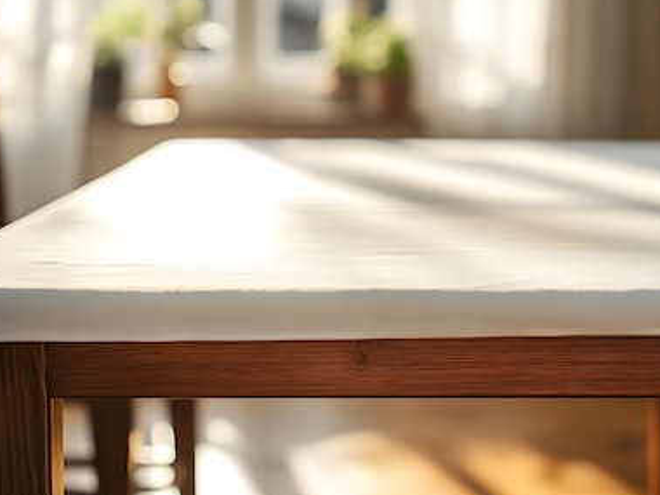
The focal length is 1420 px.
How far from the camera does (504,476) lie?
10.0ft

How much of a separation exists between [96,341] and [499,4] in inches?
164

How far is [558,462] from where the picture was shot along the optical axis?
126 inches

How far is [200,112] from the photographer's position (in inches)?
213

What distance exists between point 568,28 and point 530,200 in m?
3.42

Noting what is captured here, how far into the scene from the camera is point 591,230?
1499 mm

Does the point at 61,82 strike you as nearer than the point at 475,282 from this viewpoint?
No

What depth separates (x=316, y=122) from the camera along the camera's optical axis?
17.1ft

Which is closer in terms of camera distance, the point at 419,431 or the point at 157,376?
the point at 157,376

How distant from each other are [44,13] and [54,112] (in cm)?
36

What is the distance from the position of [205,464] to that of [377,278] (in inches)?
82.6

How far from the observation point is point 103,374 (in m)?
1.12

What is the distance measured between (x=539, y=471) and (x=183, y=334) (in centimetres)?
214

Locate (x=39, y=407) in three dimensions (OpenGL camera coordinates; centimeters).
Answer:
(-23, -12, -111)

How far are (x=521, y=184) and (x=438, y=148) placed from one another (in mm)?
817

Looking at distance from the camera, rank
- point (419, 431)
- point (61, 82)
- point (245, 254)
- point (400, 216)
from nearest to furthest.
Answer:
1. point (245, 254)
2. point (400, 216)
3. point (419, 431)
4. point (61, 82)

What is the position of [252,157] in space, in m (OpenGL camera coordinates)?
(-0.14, 0.17, -2.63)

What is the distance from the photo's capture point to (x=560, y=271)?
46.9 inches

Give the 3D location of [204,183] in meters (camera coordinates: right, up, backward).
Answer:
(-0.18, 0.09, -2.08)

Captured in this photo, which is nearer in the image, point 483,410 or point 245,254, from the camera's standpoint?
point 245,254

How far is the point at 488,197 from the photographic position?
74.5 inches

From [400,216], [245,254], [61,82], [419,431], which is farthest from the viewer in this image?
[61,82]

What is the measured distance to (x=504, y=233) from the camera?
1.47m
